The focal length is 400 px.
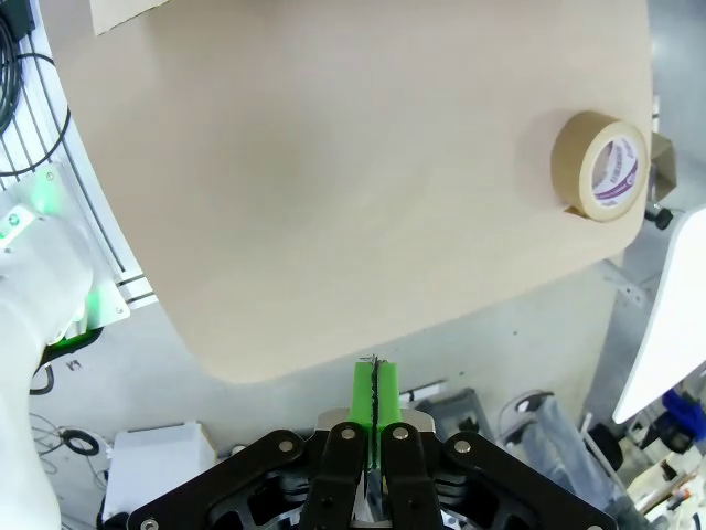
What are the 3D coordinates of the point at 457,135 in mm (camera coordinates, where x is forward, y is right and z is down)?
(343, 94, -126)

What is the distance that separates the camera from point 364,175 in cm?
34.4

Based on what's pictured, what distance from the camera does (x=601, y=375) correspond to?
7.934 ft

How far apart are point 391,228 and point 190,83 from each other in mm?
222

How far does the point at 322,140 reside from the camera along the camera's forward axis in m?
0.320

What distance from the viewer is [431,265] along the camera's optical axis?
1.356 ft

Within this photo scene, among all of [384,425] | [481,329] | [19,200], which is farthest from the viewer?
[481,329]

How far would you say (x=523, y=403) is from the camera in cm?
221.9

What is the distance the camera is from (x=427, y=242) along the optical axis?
1.301 feet

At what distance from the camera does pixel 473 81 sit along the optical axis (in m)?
0.318

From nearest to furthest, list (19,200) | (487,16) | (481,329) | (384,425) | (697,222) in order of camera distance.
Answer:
(384,425)
(487,16)
(19,200)
(697,222)
(481,329)

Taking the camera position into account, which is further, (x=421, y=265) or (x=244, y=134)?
(x=421, y=265)

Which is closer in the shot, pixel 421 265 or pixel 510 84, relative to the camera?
pixel 510 84

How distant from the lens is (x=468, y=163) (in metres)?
0.361

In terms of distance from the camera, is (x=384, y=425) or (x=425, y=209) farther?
(x=425, y=209)

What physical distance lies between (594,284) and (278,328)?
1977 mm

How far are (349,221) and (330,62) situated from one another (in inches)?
5.66

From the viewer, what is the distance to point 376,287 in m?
0.412

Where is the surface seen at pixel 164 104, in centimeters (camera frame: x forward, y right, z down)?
(27.2, -14.9, -13.3)

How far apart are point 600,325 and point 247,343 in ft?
7.535

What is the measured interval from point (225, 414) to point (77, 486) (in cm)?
119.1

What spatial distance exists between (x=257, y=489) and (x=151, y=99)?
294 millimetres

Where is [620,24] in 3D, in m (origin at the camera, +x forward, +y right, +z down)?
(0.304, 0.292, -0.272)
